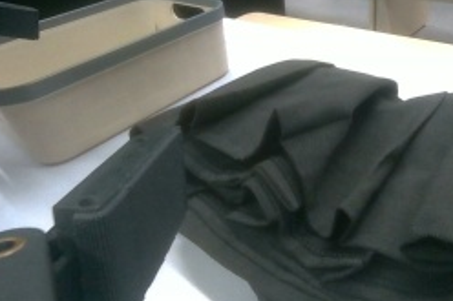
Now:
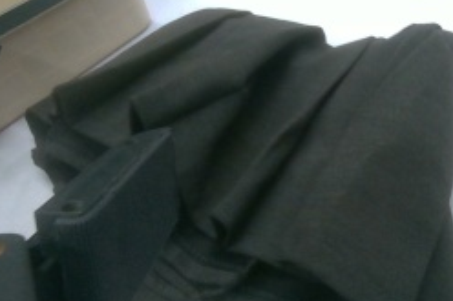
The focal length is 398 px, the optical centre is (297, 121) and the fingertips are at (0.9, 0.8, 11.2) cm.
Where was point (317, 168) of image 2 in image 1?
[423, 181]
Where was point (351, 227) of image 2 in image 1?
out of view
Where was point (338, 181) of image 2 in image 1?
out of view
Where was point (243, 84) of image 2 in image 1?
[351, 114]
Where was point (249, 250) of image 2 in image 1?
[366, 244]
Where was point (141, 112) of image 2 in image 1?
[281, 121]
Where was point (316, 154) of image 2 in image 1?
[414, 174]
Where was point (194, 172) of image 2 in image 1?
[314, 176]
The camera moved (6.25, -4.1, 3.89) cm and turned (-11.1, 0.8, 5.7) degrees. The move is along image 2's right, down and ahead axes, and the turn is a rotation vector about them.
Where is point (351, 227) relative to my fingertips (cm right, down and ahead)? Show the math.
Match in image 1: out of view, so can't triangulate
Depth ≈ 15.2 cm
Right of the camera = (x - centre x) · depth / focal length = (351 - 297) · 15.2 / 398 = 2.1 cm
Down from the camera = (y - centre y) · depth / focal length = (227 - 121) · 15.2 / 398 = 4.0 cm
From the fingertips = (right, down, depth) - fingertips = (2.1, 4.0, 15.2) - (0.9, 0.8, 11.2) = (1.2, 3.2, 4.0) cm
Between the fingers? no
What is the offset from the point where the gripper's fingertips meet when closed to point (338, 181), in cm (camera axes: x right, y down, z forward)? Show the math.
Match in image 1: out of view, so can't triangulate
Depth ≈ 17.0 cm
Right of the camera = (x - centre x) · depth / focal length = (338 - 297) · 17.0 / 398 = 1.8 cm
Down from the camera = (y - centre y) · depth / focal length = (181 - 121) · 17.0 / 398 = 2.6 cm
From the fingertips = (right, down, depth) - fingertips = (1.8, 2.6, 17.0) - (0.9, 0.8, 11.2) = (0.9, 1.8, 5.8) cm
Between the fingers? no
